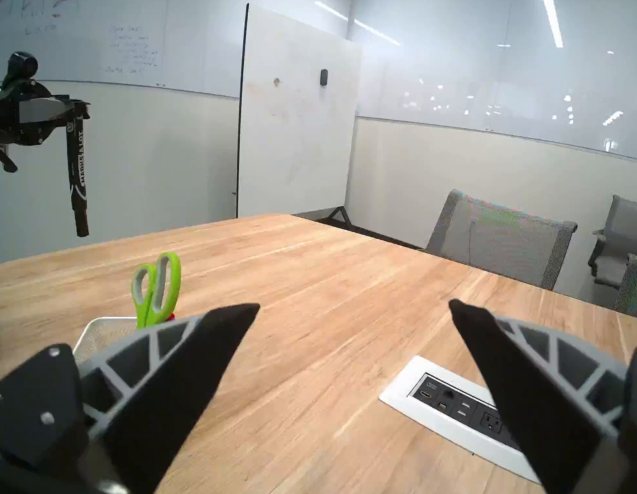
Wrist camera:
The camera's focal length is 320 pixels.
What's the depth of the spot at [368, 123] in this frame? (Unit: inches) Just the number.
114.7
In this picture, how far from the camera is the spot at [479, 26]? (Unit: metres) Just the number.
2.058
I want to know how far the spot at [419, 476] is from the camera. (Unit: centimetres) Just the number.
30.8
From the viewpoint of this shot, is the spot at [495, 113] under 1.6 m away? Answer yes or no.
No
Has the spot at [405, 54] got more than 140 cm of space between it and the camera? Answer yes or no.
Yes
